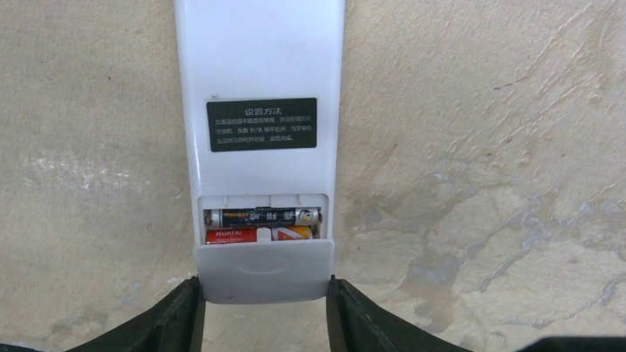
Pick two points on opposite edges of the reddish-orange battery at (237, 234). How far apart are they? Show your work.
Real size ≈ 1.9 cm
Edge pixels: (206, 236), (256, 234)
Size in pixels = √((256 - 206)² + (236 - 234)²) = 50 px
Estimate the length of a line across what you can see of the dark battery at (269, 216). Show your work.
Real size ≈ 4.3 cm
Edge pixels: (204, 218), (319, 215)
Size in pixels = √((319 - 204)² + (218 - 215)²) = 115 px
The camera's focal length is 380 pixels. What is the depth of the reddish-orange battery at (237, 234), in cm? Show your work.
Depth = focal length · real size / size in pixels = 380 · 1.9 / 50 = 14.4 cm
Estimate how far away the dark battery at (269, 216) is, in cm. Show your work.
Depth = focal length · real size / size in pixels = 380 · 4.3 / 115 = 14.2 cm
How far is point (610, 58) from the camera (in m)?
0.144
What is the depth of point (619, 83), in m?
0.148
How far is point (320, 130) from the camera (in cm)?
13.2
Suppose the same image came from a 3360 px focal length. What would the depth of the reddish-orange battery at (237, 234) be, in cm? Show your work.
Depth = focal length · real size / size in pixels = 3360 · 1.9 / 50 = 127.7 cm
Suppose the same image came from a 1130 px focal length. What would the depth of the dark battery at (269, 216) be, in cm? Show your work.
Depth = focal length · real size / size in pixels = 1130 · 4.3 / 115 = 42.3 cm
